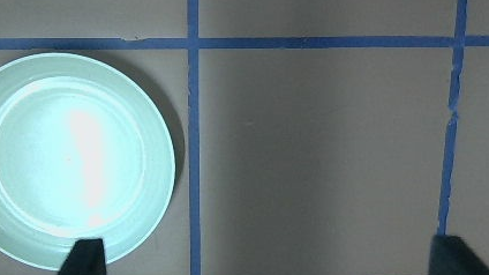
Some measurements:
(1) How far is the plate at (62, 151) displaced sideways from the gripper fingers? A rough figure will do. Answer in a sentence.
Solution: The TCP must translate sideways to align with the plate at (62, 151), by 169 millimeters to the left.
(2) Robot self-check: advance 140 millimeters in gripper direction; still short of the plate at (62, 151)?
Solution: yes
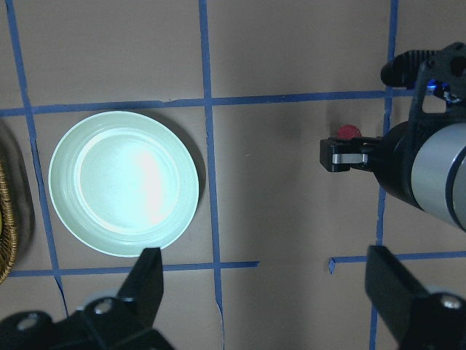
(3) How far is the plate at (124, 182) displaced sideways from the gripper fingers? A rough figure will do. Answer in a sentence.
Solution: The TCP must translate sideways to align with the plate, by 176 millimeters to the left.
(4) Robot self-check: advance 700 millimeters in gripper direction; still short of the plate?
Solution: no
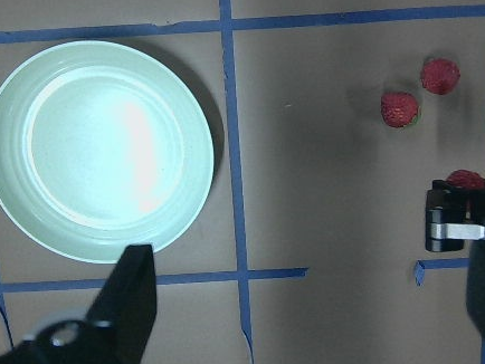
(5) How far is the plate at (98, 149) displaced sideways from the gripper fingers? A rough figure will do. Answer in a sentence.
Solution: The TCP must translate sideways to align with the plate at (98, 149), by 175 millimeters to the left.
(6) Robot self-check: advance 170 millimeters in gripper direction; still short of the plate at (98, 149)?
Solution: yes
